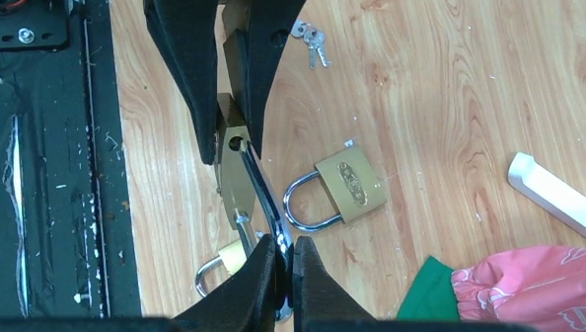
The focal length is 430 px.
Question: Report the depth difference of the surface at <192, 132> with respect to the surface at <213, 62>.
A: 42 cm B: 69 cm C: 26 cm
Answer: C

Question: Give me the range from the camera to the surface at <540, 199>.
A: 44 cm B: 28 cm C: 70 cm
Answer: A

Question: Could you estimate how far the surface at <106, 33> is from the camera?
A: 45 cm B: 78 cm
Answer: A

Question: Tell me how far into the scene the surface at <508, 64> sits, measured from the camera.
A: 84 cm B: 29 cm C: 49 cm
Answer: C

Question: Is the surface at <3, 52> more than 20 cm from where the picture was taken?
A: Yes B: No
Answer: A

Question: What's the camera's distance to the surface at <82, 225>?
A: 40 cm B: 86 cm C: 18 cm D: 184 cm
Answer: A

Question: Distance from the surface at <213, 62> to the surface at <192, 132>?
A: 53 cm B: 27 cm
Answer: B

